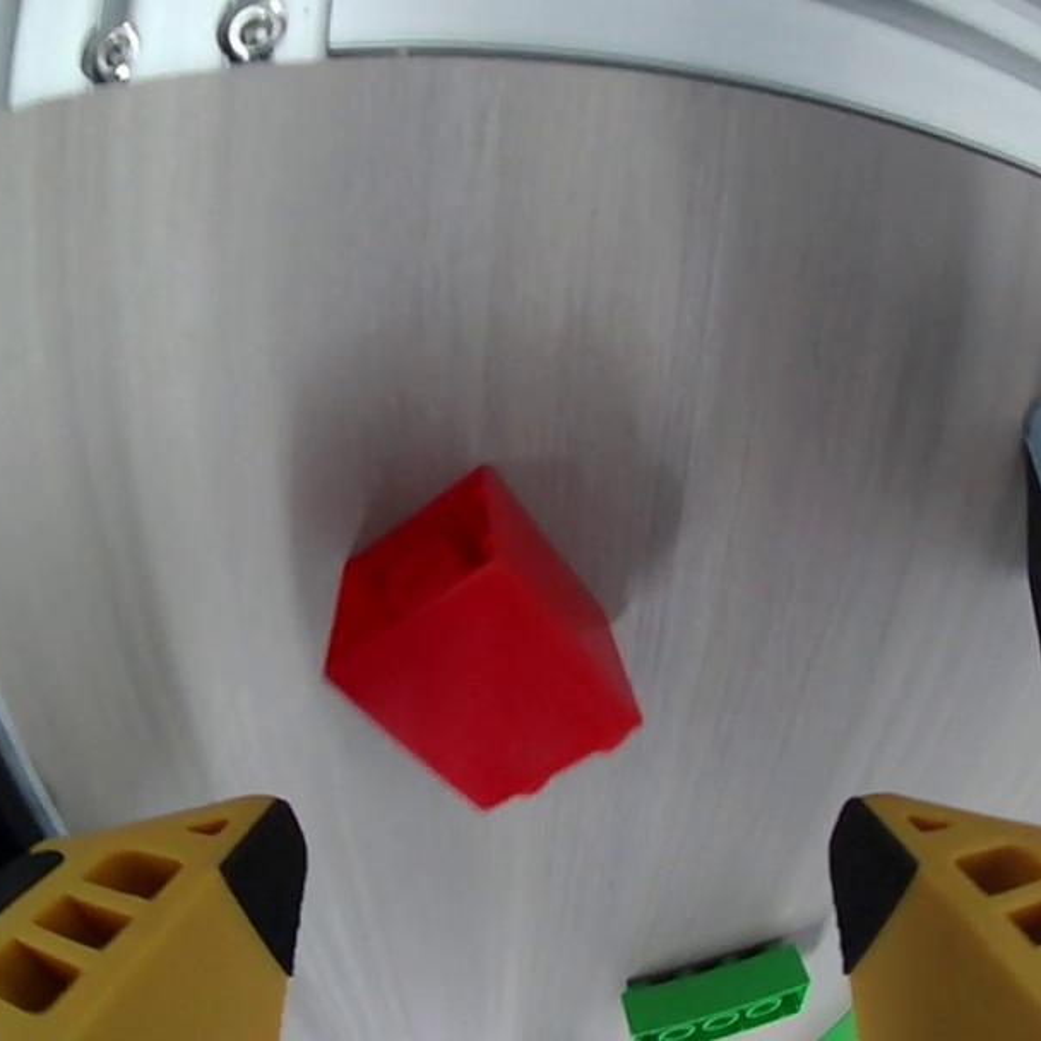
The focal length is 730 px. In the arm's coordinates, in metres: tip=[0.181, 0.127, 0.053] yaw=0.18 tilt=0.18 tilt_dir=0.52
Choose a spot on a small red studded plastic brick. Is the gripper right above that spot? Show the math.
Small red studded plastic brick: at (471, 644)
Going straight down, the gripper lands at: (538, 765)
Offset right in the image ≈ -0.009 m
Offset up in the image ≈ 0.024 m
Image right, in the arm's axes = (cos(yaw), sin(yaw)) = (cos(0.18), sin(0.18)) = (0.984, 0.179)
Image up, in the arm's axes = (-sin(yaw), cos(yaw)) = (-0.179, 0.984)
Move = offset right × image right + offset up × image up = -0.009 × (0.984, 0.179) + 0.024 × (-0.179, 0.984) = (-0.013, 0.022) m
Target = tip + move = (0.181, 0.127) + (-0.013, 0.022) = (0.168, 0.149) m
Distance to move = √((-0.013)² + 0.022²) = 0.026 m
Lined up (within 0.02 m)? 0.026 ≥ 0.02, so no
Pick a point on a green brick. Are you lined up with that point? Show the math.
Green brick: at (752, 992)
Going straight down, the gripper lands at: (538, 765)
Offset right in the image ≈ 0.074 m
Offset up in the image ≈ -0.145 m
Image right, in the arm's axes = (cos(yaw), sin(yaw)) = (cos(0.18), sin(0.18)) = (0.984, 0.179)
Image up, in the arm's axes = (-sin(yaw), cos(yaw)) = (-0.179, 0.984)
Move = offset right × image right + offset up × image up = 0.074 × (0.984, 0.179) + (-0.145) × (-0.179, 0.984) = (0.099, -0.129) m
Target = tip + move = (0.181, 0.127) + (0.099, -0.129) = (0.280, -0.002) m
Distance to move = √(0.099² + (-0.129)²) = 0.163 m
Lined up (within 0.02 m)? 0.163 ≥ 0.02, so no
